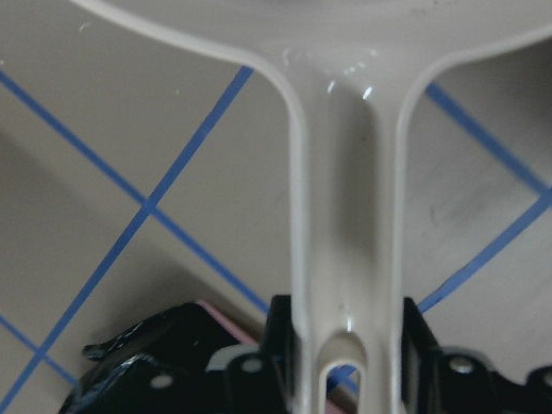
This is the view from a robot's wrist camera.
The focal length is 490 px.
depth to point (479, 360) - 10 centimeters
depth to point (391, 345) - 13 centimeters
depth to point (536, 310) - 38 centimeters
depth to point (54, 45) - 43 centimeters
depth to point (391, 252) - 13 centimeters
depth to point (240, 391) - 10 centimeters
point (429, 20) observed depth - 14 centimeters
